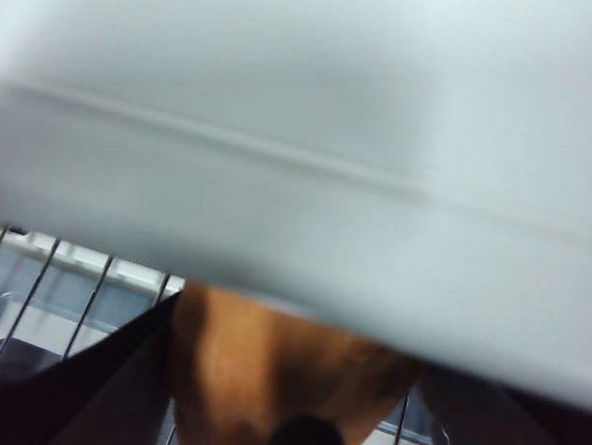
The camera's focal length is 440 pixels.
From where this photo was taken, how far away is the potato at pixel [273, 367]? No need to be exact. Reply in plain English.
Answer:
The camera's distance to the potato at pixel [273, 367] comes out to 80 mm.
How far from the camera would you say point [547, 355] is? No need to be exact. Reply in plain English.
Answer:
From where the picture was taken, point [547, 355] is about 84 mm away.
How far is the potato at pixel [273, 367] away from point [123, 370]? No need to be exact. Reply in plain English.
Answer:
The distance of the potato at pixel [273, 367] from point [123, 370] is about 29 mm.
